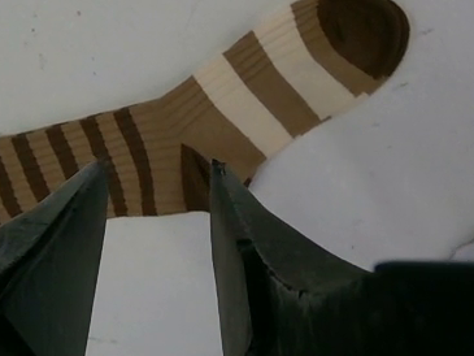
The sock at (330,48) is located 19.4 cm from the end effector's fingertips.
